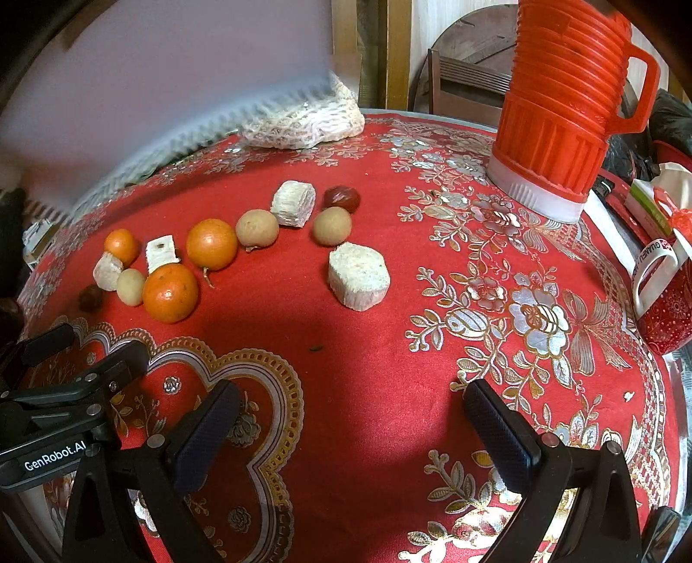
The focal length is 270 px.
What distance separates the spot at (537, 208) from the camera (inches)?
About 7.9 inches
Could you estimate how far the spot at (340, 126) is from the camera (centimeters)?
About 27.0 centimeters
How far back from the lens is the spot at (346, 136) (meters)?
About 0.290 meters
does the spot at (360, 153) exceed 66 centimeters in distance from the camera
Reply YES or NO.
NO
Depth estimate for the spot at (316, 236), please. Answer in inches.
About 6.4 inches
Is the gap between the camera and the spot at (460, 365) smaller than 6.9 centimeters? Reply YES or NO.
NO
